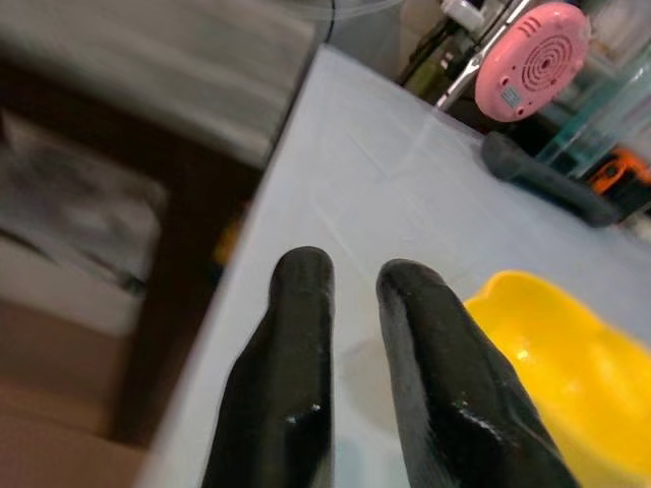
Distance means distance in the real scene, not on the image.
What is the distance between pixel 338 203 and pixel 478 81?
345 millimetres

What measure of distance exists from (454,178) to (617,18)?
1.279ft

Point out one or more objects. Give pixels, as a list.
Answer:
- bowl (570,355)

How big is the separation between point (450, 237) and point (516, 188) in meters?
0.229

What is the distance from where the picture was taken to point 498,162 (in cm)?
49.9

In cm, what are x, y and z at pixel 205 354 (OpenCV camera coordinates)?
(-5.2, 4.6, 17.2)

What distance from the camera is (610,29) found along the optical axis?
1.961ft

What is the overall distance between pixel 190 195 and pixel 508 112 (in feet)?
1.400

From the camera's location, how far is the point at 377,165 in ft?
1.228

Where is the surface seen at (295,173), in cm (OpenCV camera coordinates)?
(-2.6, -5.1, 30.1)

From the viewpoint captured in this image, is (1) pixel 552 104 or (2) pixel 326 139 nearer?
(2) pixel 326 139

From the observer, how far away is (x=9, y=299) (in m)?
0.851

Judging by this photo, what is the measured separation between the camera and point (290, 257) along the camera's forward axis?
0.094 metres

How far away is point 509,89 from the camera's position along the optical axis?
20.56 inches

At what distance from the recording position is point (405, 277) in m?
0.086

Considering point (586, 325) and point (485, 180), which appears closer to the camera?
point (586, 325)

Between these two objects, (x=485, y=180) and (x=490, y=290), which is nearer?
(x=490, y=290)

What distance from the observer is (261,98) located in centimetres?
36.0
